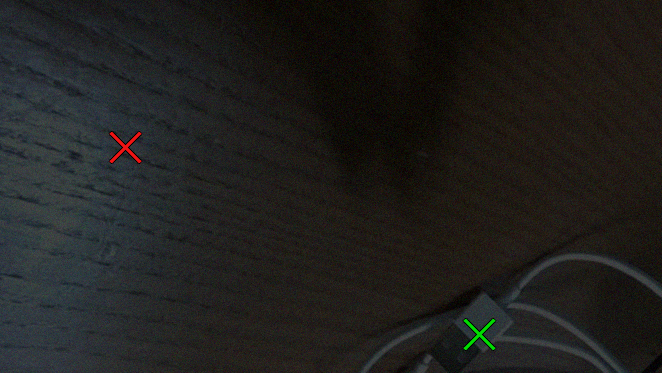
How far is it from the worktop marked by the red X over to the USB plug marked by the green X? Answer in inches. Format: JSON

{"result_in": 4.3}

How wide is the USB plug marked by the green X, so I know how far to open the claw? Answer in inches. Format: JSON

{"result_in": 0.5}

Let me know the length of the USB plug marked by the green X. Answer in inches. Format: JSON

{"result_in": 1.0}

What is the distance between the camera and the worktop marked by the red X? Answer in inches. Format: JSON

{"result_in": 3.2}

